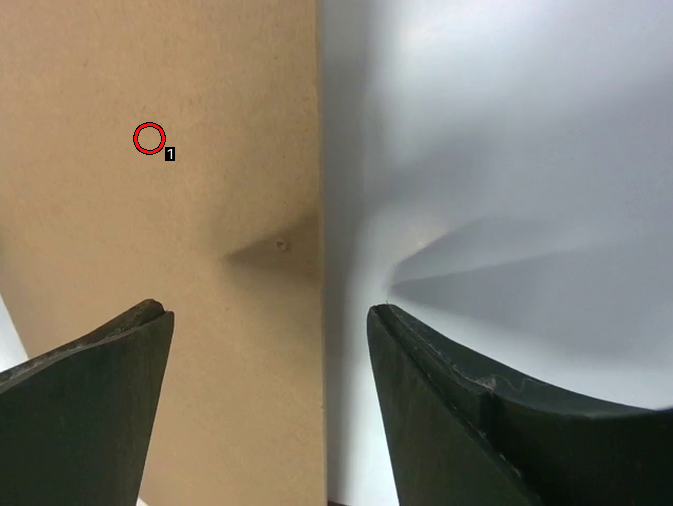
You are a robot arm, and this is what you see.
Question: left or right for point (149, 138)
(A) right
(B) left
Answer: B

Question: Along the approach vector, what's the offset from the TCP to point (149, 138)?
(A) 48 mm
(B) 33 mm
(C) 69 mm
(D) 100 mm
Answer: C

